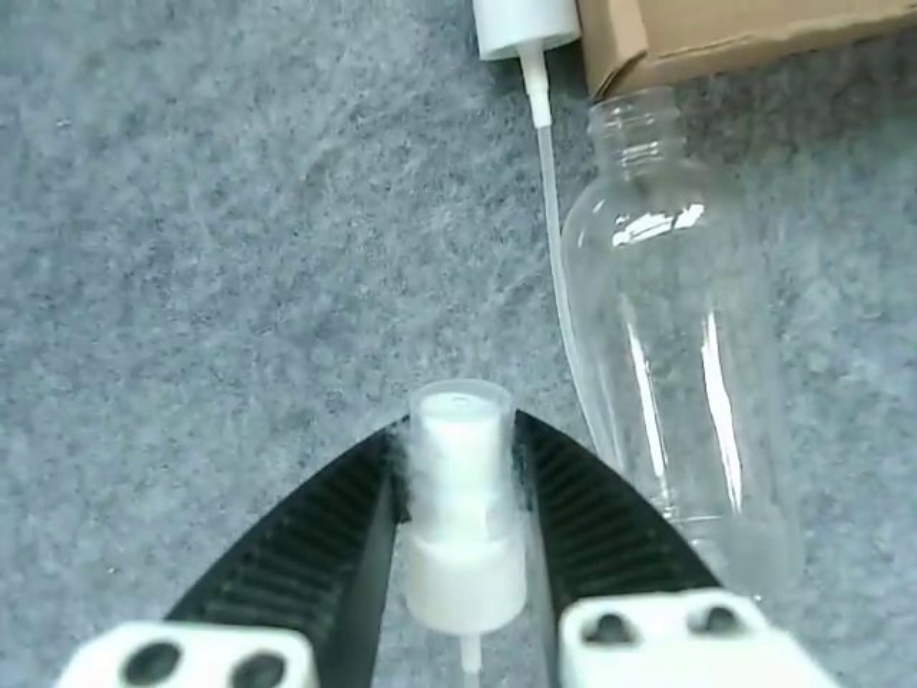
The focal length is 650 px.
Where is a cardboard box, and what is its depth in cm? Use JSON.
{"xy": [641, 43], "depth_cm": 11.3}
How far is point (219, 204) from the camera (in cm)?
16.7
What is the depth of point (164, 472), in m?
0.184
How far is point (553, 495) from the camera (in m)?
0.106
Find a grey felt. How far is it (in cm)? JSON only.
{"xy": [272, 228], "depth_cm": 16.7}
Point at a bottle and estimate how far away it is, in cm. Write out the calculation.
Pixel: (664, 265)
Opposite edges: (579, 362), (773, 335)
Span in the image = sqrt((773 - 579)^2 + (362 - 335)^2) = 196 px
True span: about 4.9 cm
Distance from the camera = focal length * true span / span in the image = 650 * 4.9 / 196 = 16.3 cm
